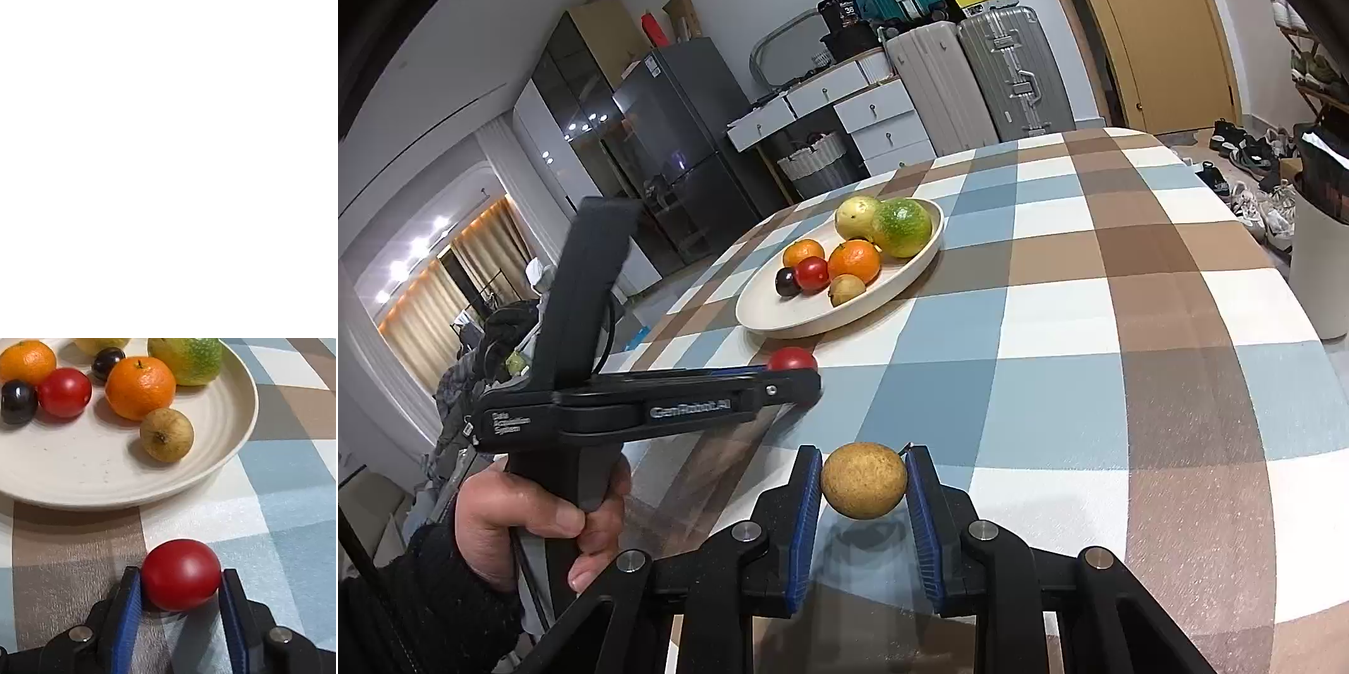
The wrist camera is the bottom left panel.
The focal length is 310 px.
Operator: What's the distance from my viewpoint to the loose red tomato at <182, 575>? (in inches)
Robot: 4.4 inches
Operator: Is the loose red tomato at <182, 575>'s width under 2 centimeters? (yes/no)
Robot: no
